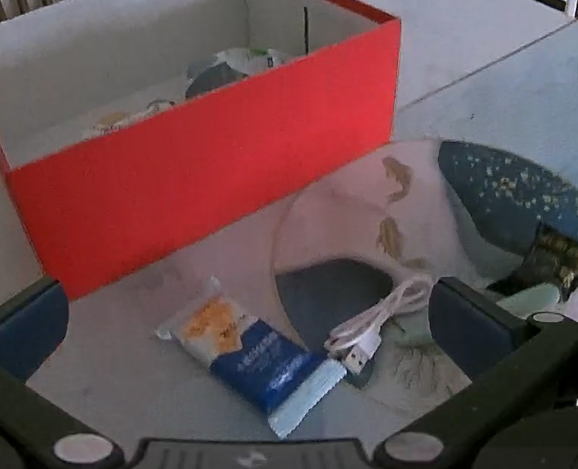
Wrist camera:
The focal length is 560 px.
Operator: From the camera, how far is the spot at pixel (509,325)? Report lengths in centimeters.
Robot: 10.2 centimeters
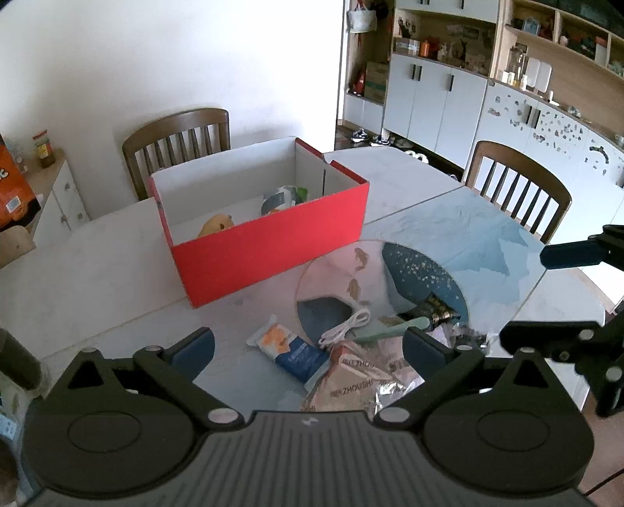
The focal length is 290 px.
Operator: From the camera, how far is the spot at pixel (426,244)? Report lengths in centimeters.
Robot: 47.6 centimeters
